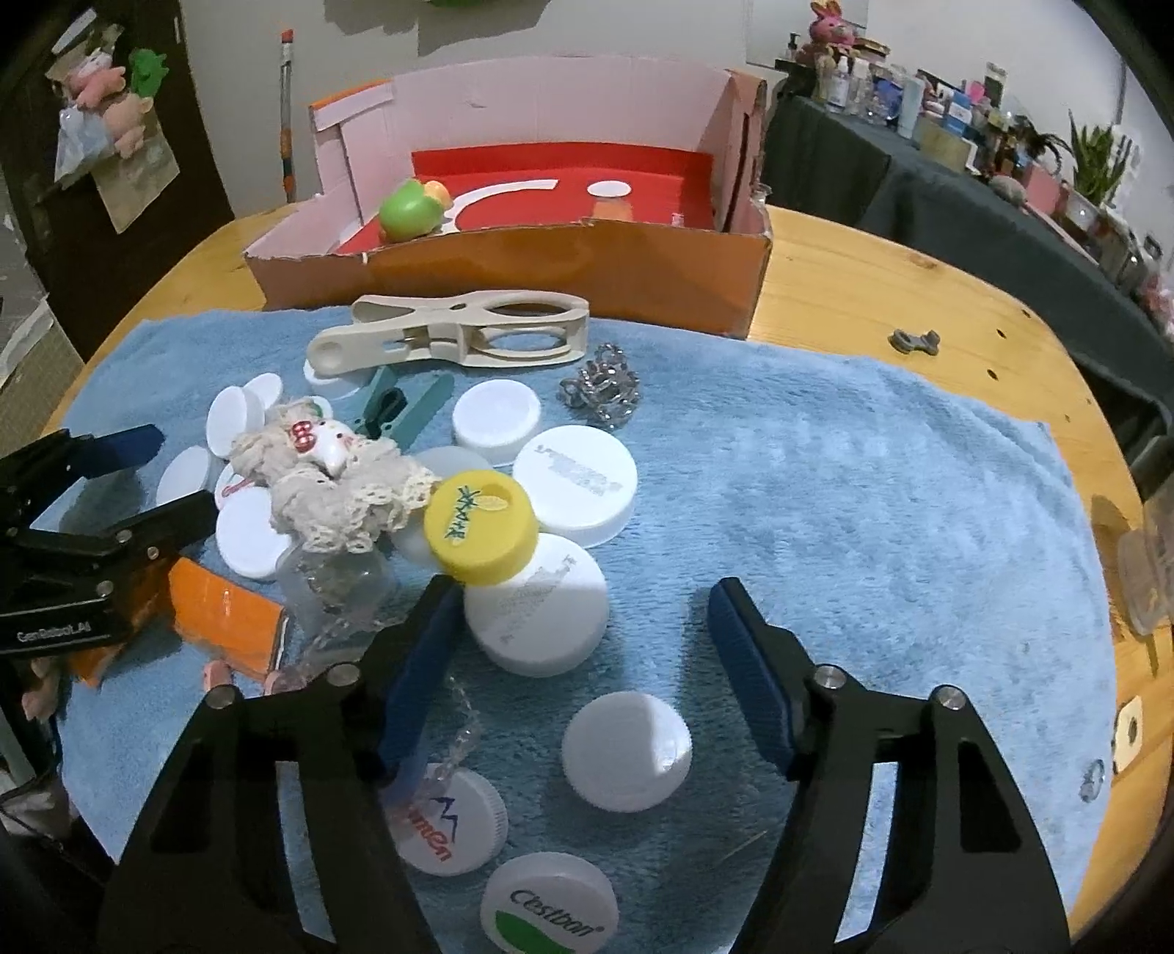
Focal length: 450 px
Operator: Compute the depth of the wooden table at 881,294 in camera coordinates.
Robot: 23.7 centimetres
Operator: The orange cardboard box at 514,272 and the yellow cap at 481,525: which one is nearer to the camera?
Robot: the yellow cap
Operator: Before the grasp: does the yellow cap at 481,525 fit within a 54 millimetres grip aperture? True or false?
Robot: true
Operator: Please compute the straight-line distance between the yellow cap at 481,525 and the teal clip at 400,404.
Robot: 7.2 centimetres
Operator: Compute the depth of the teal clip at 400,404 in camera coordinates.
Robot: 15.5 centimetres
